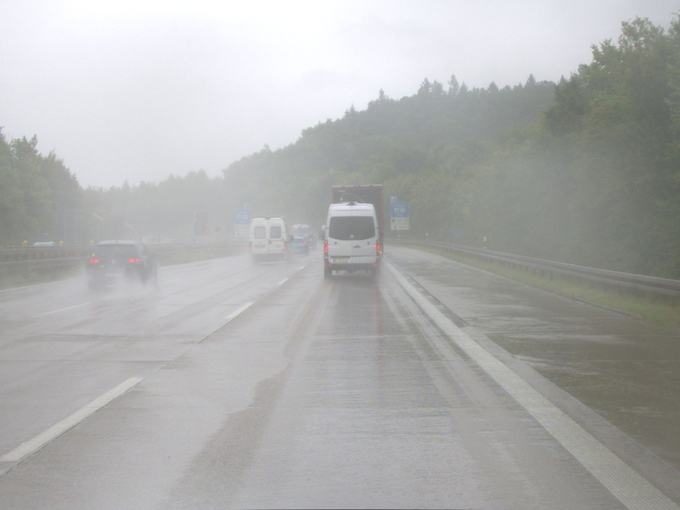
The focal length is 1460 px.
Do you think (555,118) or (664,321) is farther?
(555,118)

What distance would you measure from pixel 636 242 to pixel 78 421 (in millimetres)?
40122

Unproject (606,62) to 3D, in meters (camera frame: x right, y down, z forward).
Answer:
(13.19, -9.46, 71.92)

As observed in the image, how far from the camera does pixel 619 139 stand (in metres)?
55.2

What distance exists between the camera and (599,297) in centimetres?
3378

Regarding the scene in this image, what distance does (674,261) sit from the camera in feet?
155

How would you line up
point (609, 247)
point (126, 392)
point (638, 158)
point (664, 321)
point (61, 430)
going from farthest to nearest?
point (609, 247) > point (638, 158) > point (664, 321) > point (126, 392) > point (61, 430)

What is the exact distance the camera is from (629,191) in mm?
52194

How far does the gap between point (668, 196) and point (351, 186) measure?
24202 millimetres

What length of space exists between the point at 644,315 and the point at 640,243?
2302 cm

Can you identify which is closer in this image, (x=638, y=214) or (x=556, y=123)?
(x=638, y=214)

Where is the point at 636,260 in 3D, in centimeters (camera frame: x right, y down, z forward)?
(968, 19, 4756)

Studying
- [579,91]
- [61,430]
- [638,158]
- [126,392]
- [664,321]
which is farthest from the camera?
[579,91]

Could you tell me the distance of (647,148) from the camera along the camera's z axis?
2128 inches

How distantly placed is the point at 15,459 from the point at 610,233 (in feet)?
150

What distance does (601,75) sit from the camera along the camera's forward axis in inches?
2812

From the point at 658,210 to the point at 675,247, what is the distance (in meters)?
4.16

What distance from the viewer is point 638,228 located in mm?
54477

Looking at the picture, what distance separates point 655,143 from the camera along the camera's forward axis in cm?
4955

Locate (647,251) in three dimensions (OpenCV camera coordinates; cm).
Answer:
(991, -10, 4697)

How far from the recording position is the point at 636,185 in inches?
2046

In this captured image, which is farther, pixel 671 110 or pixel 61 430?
pixel 671 110

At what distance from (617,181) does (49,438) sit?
46761 millimetres
